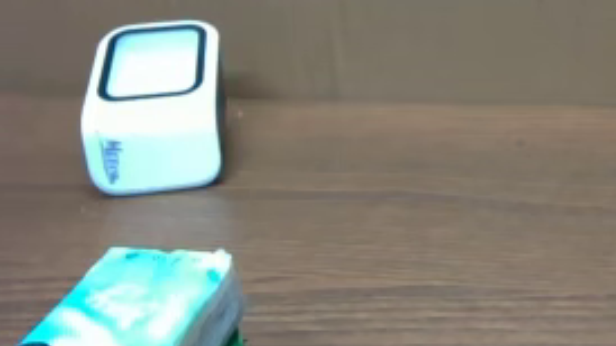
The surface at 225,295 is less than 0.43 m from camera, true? Yes
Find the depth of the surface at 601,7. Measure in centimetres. It's roughly 54.9 cm from the lens.
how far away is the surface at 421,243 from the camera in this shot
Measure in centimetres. 44.7 cm from the camera.
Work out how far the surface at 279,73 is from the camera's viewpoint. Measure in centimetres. Roughly 67.1 cm.
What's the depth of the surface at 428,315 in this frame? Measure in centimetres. That's 39.0 cm.
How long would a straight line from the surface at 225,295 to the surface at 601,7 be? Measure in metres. Estimated: 0.427 m.
